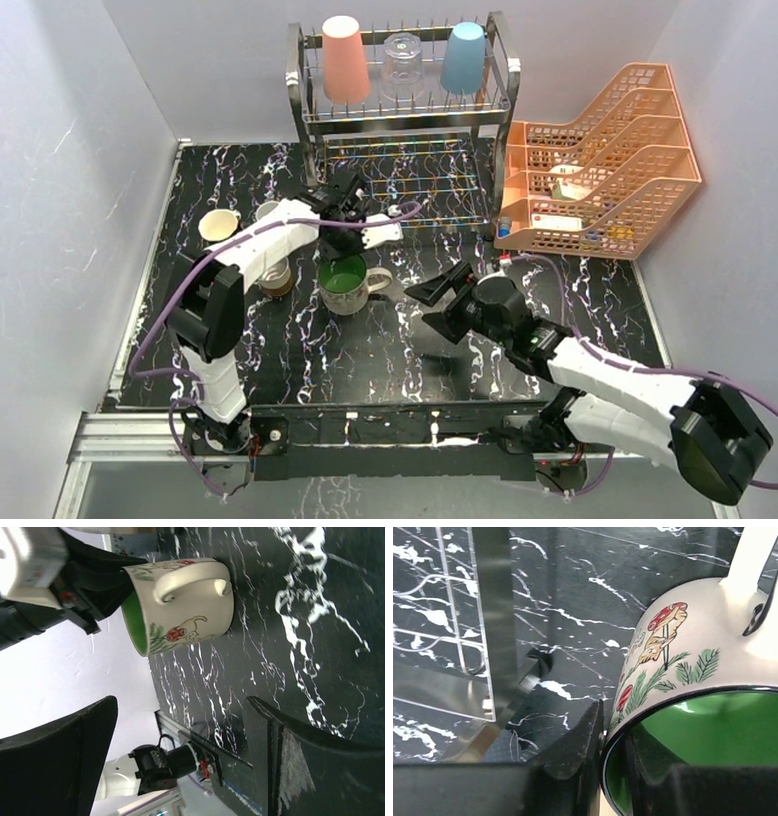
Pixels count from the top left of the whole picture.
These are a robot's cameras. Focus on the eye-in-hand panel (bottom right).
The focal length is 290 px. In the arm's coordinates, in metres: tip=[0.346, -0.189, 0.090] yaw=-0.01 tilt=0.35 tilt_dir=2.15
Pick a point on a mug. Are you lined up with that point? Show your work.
Mug: at (705, 650)
Where the gripper would land: (634, 644)
Gap right in the image ≈ 0.037 m
Gap up in the image ≈ 0.049 m, after correcting for the viewing angle (in raw pixels, the point is below the landing spot)
Image right, in the arm's axes = (cos(yaw), sin(yaw)) = (cos(-0.01), sin(-0.01)) = (1.000, -0.010)
Image up, in the arm's axes = (-sin(yaw), cos(yaw)) = (0.010, 1.000)
Move = gap right · image right + gap up · image up = 0.037 · (1.000, -0.010) + 0.049 · (0.010, 1.000) = (0.037, 0.049) m
Target = tip + move = (0.346, -0.189) + (0.037, 0.049) = (0.383, -0.140) m
Distance to move = √(0.037² + 0.049²) = 0.061 m
Lined up (within 0.02 m)? 0.061 ≥ 0.02, so no
